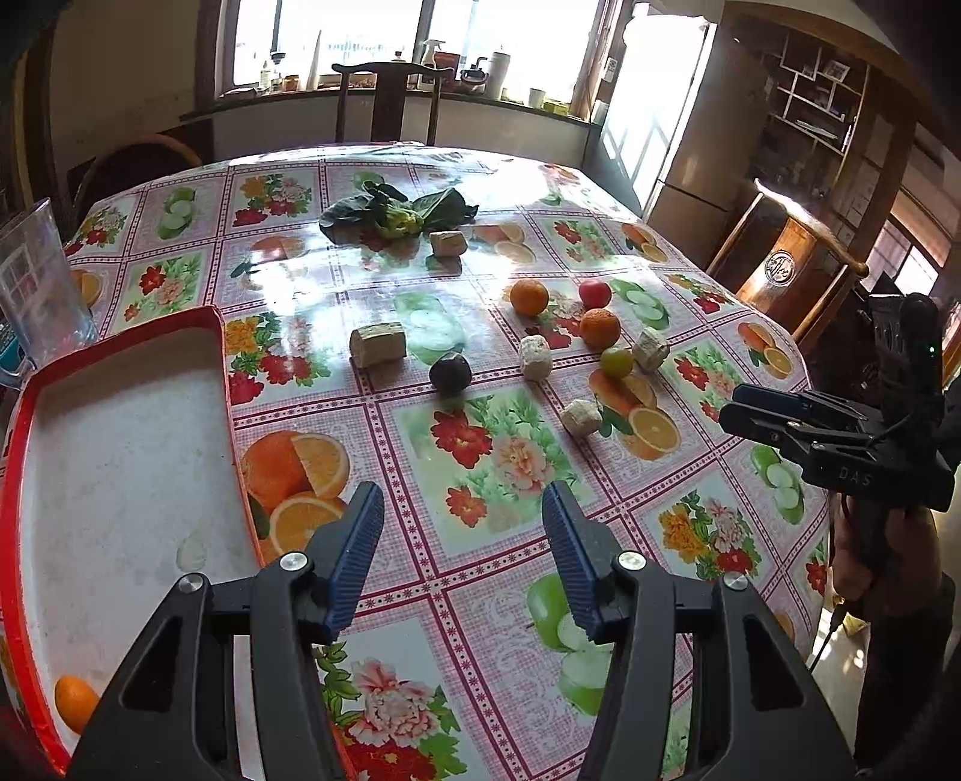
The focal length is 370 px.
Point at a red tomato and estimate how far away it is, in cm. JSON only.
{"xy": [595, 294], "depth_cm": 33.9}
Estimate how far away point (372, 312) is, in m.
0.288
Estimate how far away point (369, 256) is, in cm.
34.1
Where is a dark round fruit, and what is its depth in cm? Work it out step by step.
Pixel: (451, 375)
Edge pixels: (435, 388), (466, 361)
Span in pixels = sqrt((466 - 435)**2 + (388 - 361)**2) = 41 px
Actual span ~ 2.7 cm
Depth = focal length * actual span / span in pixels = 370 * 2.7 / 41 = 24.4 cm
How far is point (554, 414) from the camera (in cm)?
25.2
